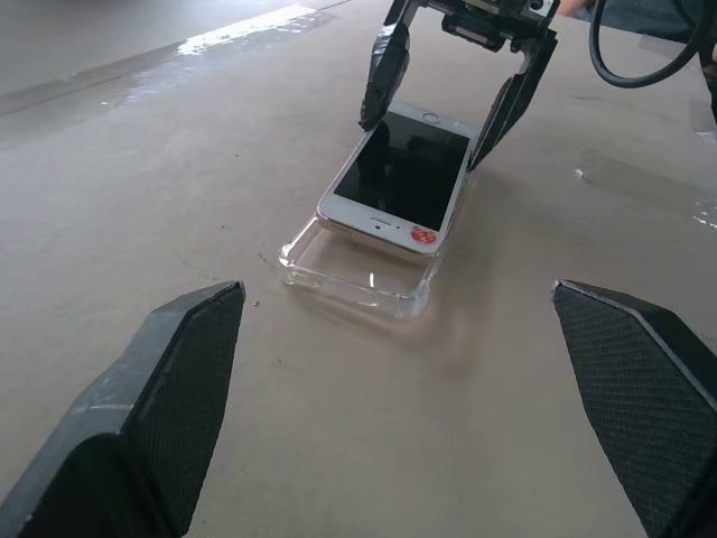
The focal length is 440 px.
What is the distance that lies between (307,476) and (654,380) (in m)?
0.084

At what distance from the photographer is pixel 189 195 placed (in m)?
0.202

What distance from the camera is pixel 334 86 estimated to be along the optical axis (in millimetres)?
300

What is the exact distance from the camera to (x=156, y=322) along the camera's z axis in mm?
73

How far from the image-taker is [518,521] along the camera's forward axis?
4.41 inches

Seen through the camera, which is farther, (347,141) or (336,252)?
(347,141)

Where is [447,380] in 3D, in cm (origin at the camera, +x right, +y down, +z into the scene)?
(2.9, 3.6, 14.3)

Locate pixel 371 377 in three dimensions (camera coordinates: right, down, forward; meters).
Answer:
(0.004, 0.034, 0.141)

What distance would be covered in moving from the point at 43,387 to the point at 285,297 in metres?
0.078

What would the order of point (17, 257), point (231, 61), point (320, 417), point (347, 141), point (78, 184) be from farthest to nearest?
point (231, 61), point (347, 141), point (78, 184), point (17, 257), point (320, 417)

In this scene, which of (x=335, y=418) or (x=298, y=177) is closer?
(x=335, y=418)

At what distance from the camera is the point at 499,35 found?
221 mm

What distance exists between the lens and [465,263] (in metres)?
0.188

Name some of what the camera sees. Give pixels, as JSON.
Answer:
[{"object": "clear plastic phone case", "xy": [356, 266]}]

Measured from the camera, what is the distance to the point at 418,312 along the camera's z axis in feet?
0.539

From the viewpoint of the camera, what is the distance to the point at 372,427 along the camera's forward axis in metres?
0.127

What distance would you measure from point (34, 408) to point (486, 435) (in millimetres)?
128

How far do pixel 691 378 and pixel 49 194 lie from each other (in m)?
0.223
